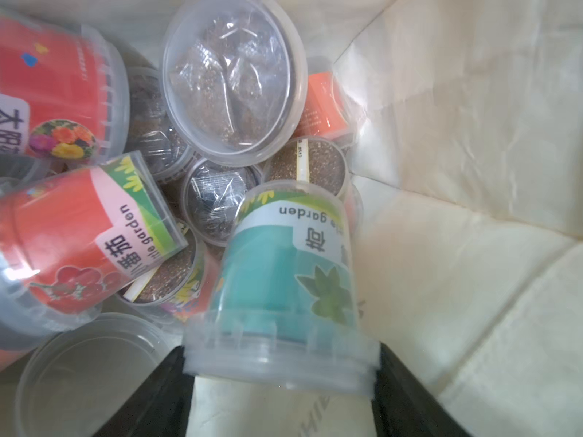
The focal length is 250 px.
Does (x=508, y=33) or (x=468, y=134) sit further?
(x=468, y=134)

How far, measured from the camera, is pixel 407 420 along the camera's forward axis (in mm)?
71

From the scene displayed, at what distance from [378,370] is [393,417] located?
0.012 m

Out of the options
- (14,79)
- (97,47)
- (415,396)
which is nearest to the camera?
(415,396)

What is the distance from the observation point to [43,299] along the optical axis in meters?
0.083

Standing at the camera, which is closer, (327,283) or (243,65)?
(327,283)

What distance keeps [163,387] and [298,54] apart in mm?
140

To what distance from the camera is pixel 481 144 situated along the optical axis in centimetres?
11.2

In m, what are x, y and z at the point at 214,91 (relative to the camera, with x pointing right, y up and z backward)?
(-0.042, 0.064, -0.129)

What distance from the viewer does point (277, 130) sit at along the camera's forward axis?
0.130 meters

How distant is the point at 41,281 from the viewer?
0.082m

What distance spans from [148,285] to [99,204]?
5.5 cm

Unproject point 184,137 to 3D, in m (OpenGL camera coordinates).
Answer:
(-0.059, 0.042, -0.132)

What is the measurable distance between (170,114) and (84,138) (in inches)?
1.63

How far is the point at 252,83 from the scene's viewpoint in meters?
0.128

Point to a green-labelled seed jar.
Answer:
(288, 284)

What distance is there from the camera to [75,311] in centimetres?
9.3

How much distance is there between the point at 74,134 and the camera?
110 millimetres
